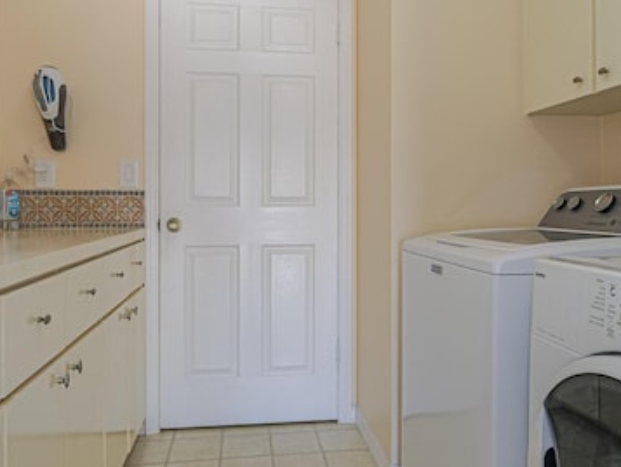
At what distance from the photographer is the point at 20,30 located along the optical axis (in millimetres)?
2304

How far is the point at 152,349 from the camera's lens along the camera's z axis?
95.0 inches

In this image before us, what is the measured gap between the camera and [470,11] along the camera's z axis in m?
1.91

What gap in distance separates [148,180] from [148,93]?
0.38 metres

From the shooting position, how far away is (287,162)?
246 centimetres

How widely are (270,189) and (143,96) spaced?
688 mm

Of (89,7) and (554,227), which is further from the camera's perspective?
(89,7)

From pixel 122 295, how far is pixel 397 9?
4.64 ft

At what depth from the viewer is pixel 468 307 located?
1.31 m

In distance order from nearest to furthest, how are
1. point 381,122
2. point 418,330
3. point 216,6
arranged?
1. point 418,330
2. point 381,122
3. point 216,6

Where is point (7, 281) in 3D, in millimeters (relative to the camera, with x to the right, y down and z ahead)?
(-524, 81, 954)

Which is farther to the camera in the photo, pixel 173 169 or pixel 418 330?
pixel 173 169

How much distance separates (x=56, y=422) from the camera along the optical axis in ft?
4.01

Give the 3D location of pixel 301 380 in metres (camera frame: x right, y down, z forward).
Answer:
(-0.04, 0.67, 2.52)

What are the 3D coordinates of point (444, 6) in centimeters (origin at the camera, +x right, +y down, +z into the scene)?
(49, -82, 190)

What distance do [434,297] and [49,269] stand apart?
98 centimetres

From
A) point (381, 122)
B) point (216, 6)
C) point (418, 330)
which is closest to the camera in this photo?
point (418, 330)

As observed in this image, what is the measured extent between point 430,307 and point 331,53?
4.60 ft

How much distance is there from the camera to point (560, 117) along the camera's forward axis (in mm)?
1981

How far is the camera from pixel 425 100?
6.26ft

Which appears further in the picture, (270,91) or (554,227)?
(270,91)

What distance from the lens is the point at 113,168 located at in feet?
7.76

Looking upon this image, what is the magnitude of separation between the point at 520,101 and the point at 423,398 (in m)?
1.13
